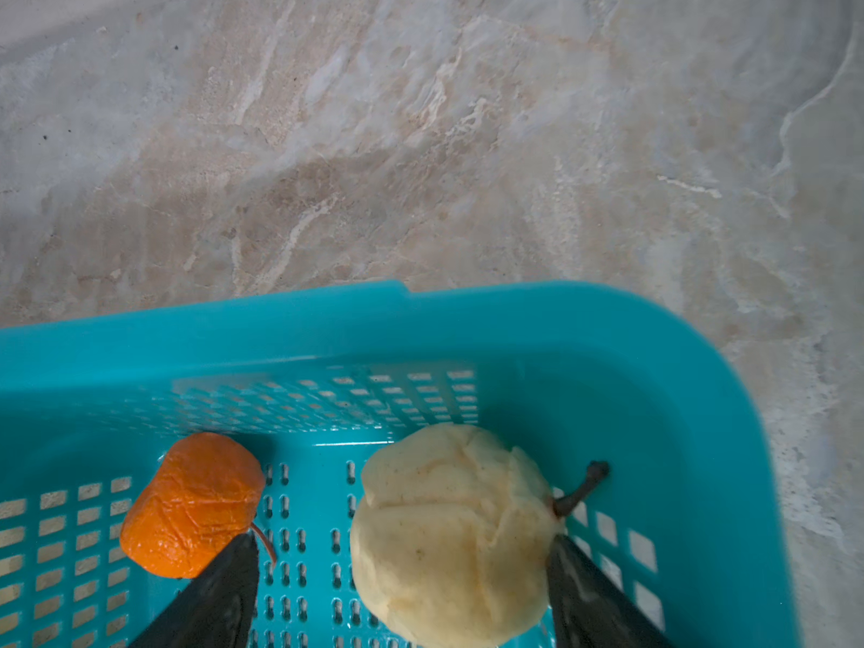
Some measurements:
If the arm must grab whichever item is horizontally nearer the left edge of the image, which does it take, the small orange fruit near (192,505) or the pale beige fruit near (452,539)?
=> the small orange fruit
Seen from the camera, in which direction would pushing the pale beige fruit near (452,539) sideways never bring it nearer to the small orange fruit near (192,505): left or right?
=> right
